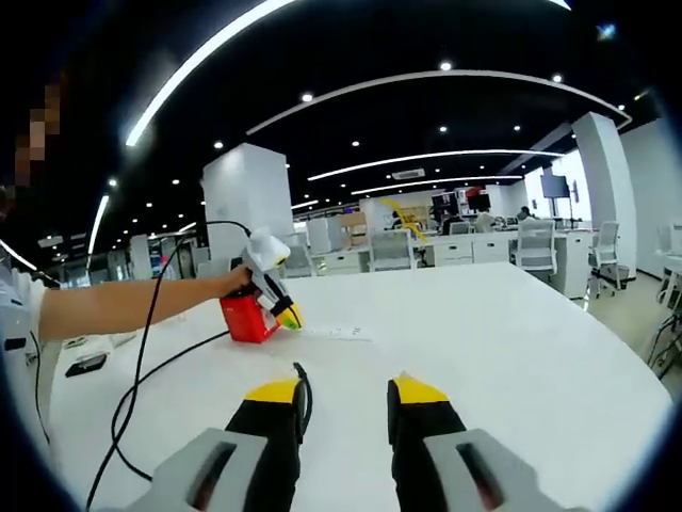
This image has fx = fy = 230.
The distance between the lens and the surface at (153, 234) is 176.7 inches.
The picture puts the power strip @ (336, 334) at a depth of 16.6 inches.
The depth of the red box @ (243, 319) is 16.2 inches.
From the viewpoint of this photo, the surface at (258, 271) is 15.6 inches away.
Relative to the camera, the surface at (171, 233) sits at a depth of 184.6 inches.
